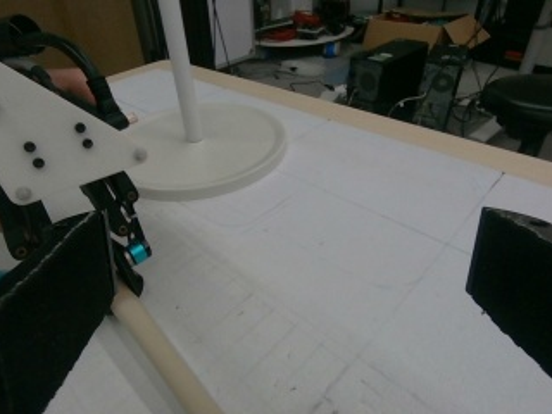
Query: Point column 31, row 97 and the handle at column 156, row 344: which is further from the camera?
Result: It's the handle at column 156, row 344.
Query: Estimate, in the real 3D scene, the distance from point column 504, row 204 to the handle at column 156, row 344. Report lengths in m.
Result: Roughly 0.297m.
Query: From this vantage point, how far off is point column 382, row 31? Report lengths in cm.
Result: 250.3cm from the camera.
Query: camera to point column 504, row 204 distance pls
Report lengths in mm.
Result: About 328mm from the camera.
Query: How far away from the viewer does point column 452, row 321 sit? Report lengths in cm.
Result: I'd say 23.6cm.
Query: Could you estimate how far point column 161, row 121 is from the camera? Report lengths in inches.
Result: I'd estimate 18.4in.
